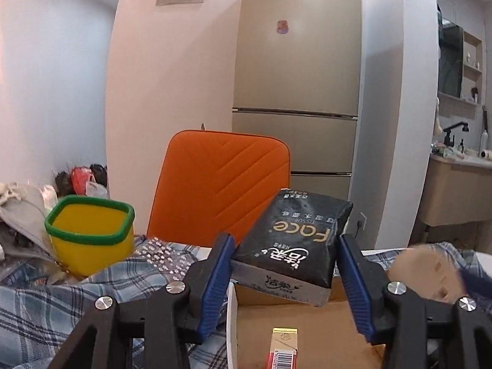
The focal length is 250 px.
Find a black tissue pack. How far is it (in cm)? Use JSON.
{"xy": [287, 254], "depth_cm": 10.4}
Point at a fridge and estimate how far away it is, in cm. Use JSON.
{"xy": [298, 56], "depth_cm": 91.4}
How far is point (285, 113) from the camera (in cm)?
96.7
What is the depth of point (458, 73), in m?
1.432
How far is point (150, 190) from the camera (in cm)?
149.4
